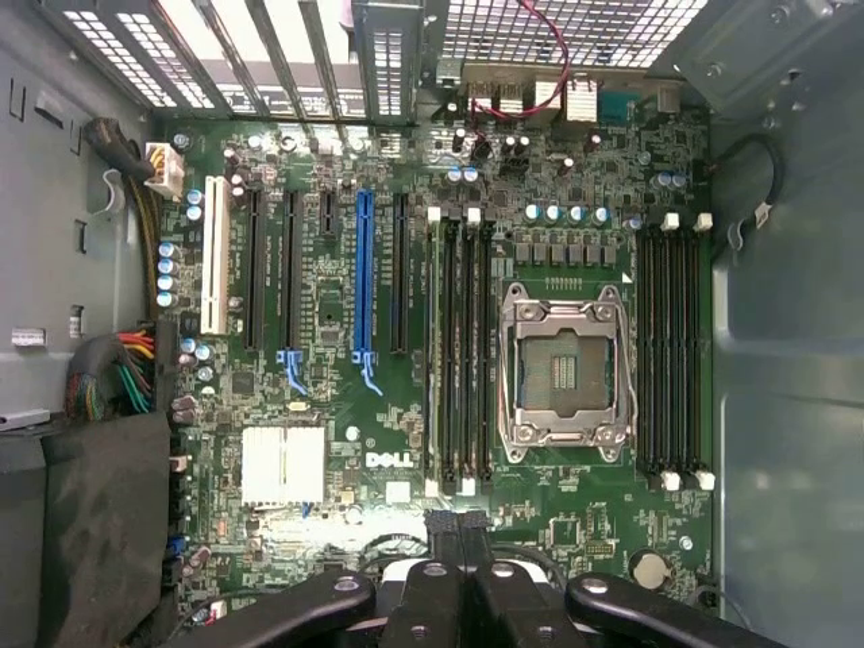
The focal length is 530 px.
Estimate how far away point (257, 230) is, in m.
0.298
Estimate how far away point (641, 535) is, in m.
0.312
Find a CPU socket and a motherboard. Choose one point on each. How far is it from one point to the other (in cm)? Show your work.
CPU socket: at (564, 385), depth ≈ 31.0 cm
Motherboard: at (421, 313), depth ≈ 30.9 cm
Gap across the image ≈ 9.3 cm
Depth gap = 31.0 - 30.9 = 0.1 cm
Straight-line distance = √(gap across the image² + depth gap²) = √(9.3² + 0.1²) = 9.3 cm
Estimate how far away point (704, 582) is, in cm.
31.3
